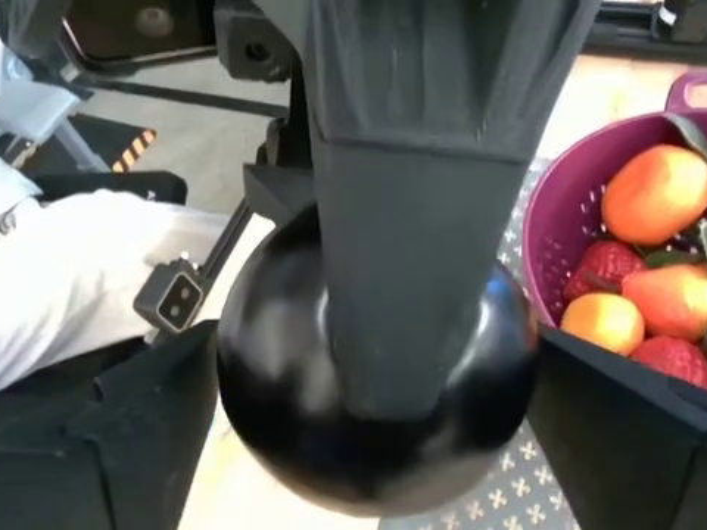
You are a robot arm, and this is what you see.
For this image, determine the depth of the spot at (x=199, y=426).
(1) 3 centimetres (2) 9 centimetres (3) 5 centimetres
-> 2
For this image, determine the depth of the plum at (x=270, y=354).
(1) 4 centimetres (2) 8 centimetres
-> 2
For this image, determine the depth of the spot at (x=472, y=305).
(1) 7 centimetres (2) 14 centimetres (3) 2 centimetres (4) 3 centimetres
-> 1
